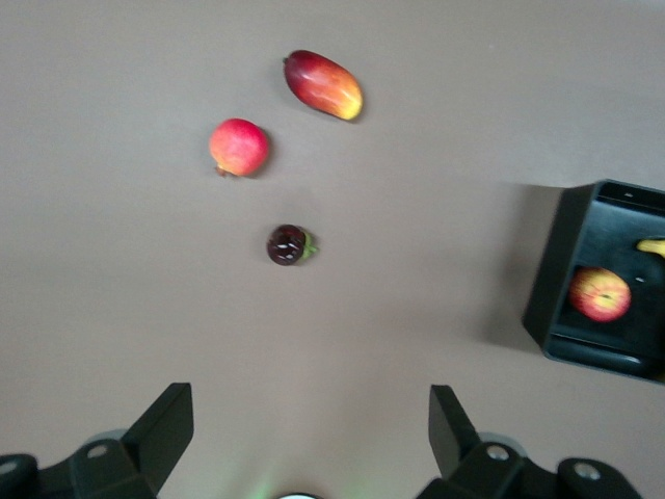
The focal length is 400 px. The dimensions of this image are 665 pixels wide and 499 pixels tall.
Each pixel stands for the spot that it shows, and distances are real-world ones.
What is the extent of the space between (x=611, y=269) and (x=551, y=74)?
30.3cm

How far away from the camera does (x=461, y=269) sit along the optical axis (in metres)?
0.620

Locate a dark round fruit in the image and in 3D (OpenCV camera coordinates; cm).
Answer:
[288, 244], at (-6.9, -1.3, 58.3)

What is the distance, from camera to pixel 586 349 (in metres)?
0.607

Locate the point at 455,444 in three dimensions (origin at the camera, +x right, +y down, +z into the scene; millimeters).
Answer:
(35, 55, 116)

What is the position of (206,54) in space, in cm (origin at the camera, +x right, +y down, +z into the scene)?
(-19.4, -29.8, 59.7)

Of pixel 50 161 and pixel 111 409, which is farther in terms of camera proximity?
pixel 111 409

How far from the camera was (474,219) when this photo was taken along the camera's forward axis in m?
0.607

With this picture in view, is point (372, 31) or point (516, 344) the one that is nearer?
point (372, 31)

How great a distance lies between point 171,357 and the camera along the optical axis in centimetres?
67.6

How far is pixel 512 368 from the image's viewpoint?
0.639 m

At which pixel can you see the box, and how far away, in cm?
(550,281), 56.3 cm

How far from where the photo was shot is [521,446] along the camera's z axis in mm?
657

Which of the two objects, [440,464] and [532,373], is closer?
[440,464]

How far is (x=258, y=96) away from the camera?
23.68 inches

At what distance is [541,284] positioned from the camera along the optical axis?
1.931 ft

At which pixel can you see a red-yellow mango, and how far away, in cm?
[324, 84], 54.2 cm

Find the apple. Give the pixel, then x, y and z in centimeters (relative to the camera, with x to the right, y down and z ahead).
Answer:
(600, 293), at (36.1, 5.4, 54.5)

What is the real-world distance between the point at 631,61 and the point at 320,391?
2.203 feet

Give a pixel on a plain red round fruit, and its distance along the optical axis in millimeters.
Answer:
[239,147], 549 millimeters

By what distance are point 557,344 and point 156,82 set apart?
0.727m

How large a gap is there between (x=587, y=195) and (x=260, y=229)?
18.00 inches
